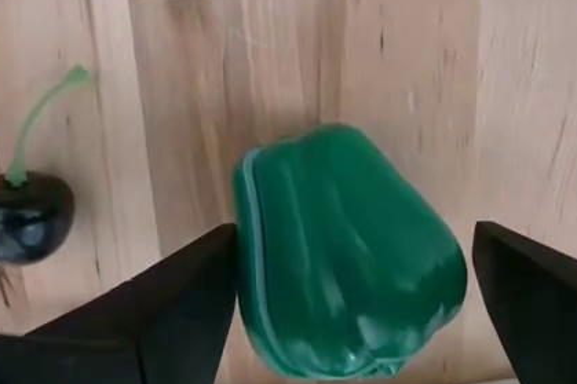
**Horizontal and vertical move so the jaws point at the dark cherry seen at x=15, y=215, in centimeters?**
8.5 centimeters to the left / 0.6 centimeters up

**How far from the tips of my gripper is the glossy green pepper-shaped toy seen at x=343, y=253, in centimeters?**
2.0 centimeters

